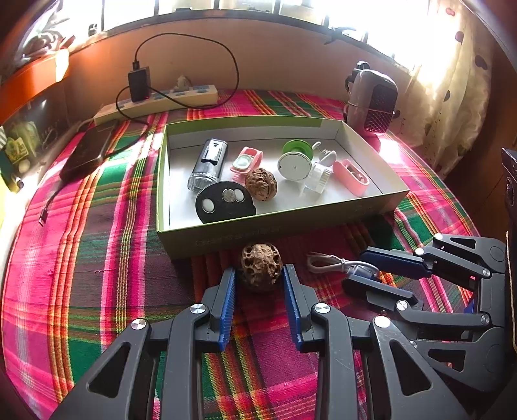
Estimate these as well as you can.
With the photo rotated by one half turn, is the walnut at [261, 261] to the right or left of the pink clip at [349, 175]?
right
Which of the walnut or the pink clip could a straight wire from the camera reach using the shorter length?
the walnut
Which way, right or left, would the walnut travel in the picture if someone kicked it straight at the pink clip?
right
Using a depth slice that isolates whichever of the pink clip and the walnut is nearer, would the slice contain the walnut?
yes
